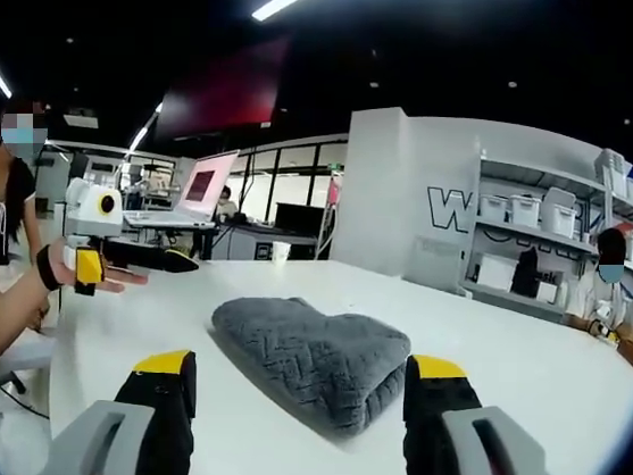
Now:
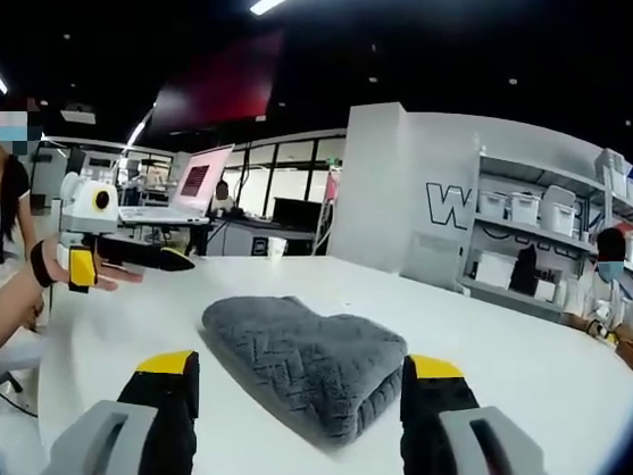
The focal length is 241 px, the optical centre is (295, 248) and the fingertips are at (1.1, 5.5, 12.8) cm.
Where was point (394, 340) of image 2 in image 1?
[398, 337]
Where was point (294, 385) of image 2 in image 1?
[304, 379]
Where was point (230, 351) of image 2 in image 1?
[239, 348]
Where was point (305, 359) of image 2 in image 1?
[314, 354]
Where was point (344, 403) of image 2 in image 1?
[353, 394]
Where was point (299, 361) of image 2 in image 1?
[309, 357]
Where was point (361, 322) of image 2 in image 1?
[366, 320]
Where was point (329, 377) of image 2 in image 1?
[337, 370]
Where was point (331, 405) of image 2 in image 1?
[340, 396]
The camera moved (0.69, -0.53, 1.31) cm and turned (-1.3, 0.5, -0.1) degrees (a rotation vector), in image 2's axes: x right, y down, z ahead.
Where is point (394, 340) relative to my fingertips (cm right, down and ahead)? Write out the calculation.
Match in image 1: (398, 337)
Lens distortion: too large to triangulate
Depth ≈ 25.3 cm
Right of the camera ≈ 11.8 cm
Down from the camera ≈ 11.0 cm
From the fingertips = (right, down, depth) - fingertips = (11.8, 11.0, 25.3) - (1.1, 5.5, 12.8) = (10.7, 5.5, 12.5) cm
Would the fingertips close on that exact spot? no
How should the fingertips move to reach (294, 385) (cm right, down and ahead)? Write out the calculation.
Match in image 1: (304, 379)
Lens distortion: too large to triangulate
Depth ≈ 19.2 cm
Right of the camera ≈ 0.0 cm
Down from the camera ≈ 12.5 cm
From the fingertips = (right, down, depth) - fingertips = (0.0, 12.5, 19.2) - (1.1, 5.5, 12.8) = (-1.1, 7.0, 6.4) cm
Would the fingertips close on that exact spot? no
